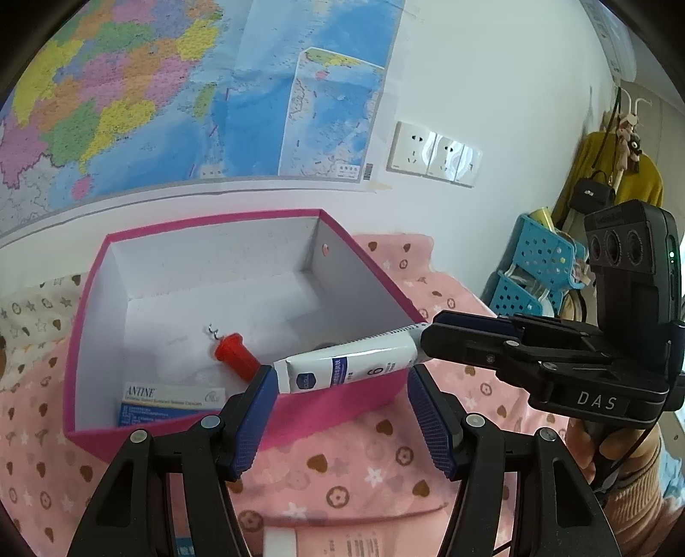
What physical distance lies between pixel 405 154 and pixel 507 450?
428 mm

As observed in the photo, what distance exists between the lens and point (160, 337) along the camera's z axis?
255mm

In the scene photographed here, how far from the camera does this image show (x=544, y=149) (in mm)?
530

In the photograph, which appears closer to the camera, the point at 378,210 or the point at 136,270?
the point at 136,270

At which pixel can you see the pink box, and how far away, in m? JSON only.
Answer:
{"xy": [334, 407], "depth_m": 0.196}

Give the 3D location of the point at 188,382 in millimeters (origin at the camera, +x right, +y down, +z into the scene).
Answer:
(-160, 83, 229)

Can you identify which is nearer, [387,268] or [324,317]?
[324,317]

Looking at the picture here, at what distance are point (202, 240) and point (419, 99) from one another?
15.20 inches

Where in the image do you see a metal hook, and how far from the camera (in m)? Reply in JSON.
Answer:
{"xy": [233, 354], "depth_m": 0.239}

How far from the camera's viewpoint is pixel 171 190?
25.6cm

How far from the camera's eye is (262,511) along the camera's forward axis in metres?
0.158

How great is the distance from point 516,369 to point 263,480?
209mm

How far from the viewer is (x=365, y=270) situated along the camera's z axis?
28.7 centimetres

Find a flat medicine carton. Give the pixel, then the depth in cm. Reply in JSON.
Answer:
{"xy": [171, 402], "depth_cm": 18.3}

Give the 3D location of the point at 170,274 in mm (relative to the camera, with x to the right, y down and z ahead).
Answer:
(-228, -35, 291)

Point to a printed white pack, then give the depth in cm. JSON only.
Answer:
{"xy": [357, 363], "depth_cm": 12.6}

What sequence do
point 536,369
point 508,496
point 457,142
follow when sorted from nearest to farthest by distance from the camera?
point 536,369 → point 508,496 → point 457,142

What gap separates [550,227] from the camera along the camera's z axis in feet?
2.007

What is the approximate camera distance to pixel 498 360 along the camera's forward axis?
0.351ft

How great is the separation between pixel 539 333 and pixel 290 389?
158mm

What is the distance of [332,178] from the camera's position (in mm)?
357
